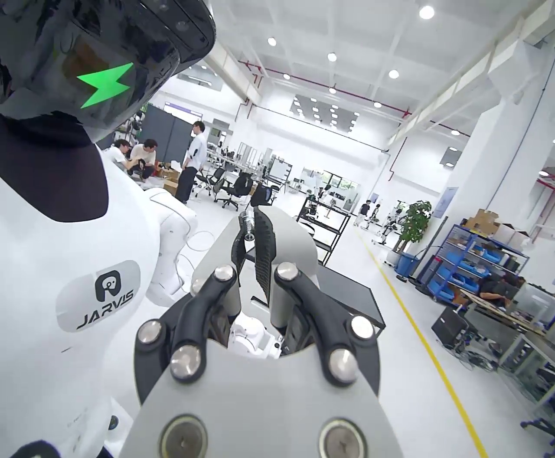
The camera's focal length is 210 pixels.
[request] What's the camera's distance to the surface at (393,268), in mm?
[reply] Around 5769 mm.
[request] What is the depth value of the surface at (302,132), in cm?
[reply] The surface at (302,132) sits about 755.1 cm away.
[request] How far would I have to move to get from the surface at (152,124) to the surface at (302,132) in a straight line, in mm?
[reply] About 4956 mm, straight-line.
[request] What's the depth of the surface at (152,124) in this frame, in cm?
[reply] 458.0 cm or so.
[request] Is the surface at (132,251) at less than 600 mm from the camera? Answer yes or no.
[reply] Yes
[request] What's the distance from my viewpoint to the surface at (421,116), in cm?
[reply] It's about 590.6 cm away.
